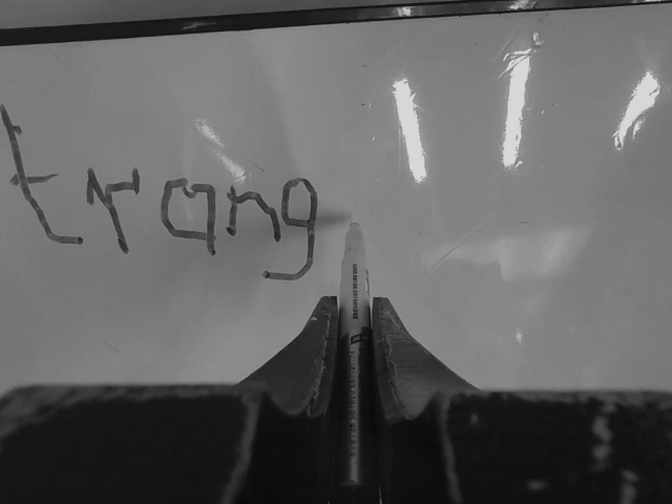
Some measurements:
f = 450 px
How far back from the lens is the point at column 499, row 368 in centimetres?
25.0 cm or so.

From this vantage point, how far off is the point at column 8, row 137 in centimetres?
Looks like 18.9 cm.

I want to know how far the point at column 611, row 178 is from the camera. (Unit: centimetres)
21.3 cm from the camera.

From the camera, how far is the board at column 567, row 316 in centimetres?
Looks like 24.1 cm.

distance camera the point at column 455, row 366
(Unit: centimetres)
Maybe 24.8 cm.

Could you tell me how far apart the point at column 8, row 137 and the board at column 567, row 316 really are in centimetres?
Roughly 27.7 cm.

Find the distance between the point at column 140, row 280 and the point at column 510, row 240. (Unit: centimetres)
17.9 cm or so.

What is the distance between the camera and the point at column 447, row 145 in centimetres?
Roughly 20.2 cm.

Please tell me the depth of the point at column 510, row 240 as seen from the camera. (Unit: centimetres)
Approximately 22.1 cm.

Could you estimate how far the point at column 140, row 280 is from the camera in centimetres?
It's about 21.6 cm away.

